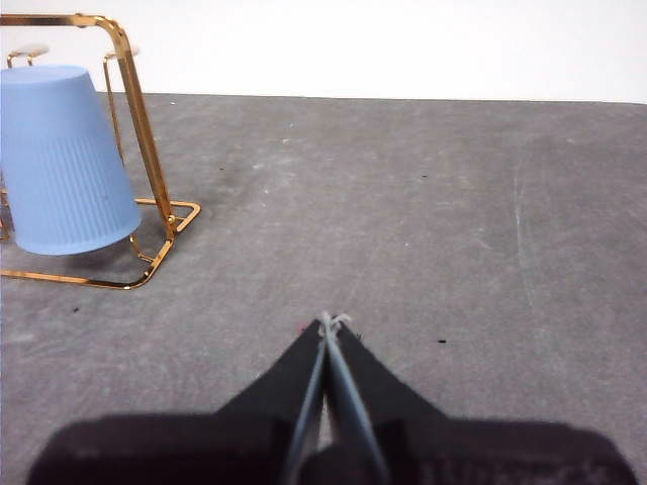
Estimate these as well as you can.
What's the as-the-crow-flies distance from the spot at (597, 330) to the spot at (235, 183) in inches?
13.7
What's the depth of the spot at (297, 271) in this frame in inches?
13.9
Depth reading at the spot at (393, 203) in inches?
17.3
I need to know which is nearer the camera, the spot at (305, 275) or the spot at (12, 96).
spot at (12, 96)
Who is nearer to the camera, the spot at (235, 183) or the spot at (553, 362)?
spot at (553, 362)
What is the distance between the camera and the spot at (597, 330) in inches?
11.7
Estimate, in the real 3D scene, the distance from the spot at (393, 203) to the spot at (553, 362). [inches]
8.3
